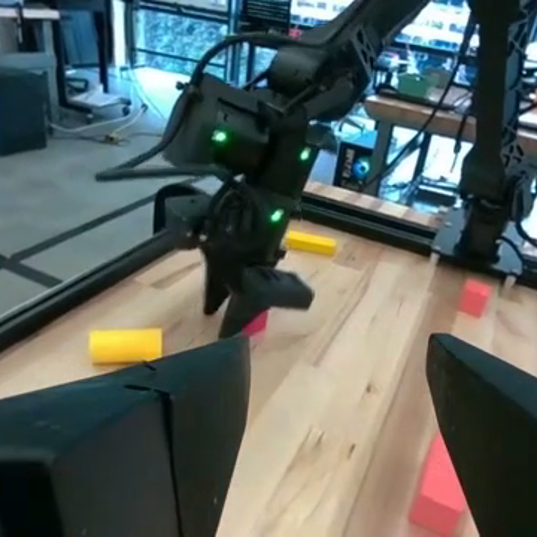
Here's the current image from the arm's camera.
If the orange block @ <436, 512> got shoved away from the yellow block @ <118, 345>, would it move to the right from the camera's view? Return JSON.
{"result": "yes"}
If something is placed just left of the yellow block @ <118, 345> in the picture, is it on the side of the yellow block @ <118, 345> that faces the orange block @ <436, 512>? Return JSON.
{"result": "no"}
